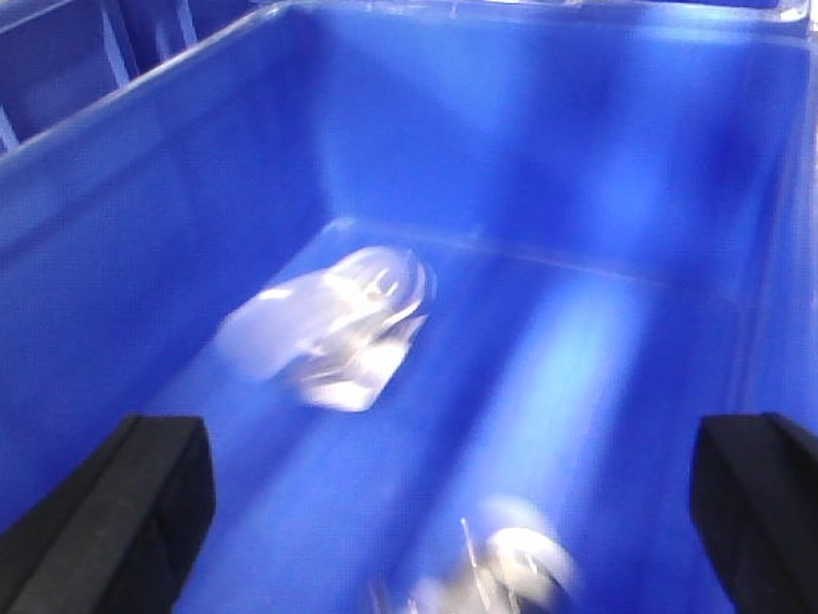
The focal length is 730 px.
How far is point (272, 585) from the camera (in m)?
0.311
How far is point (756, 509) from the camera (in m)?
0.092
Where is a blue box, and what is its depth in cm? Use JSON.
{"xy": [614, 193], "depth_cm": 42.6}
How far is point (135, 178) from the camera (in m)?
0.346
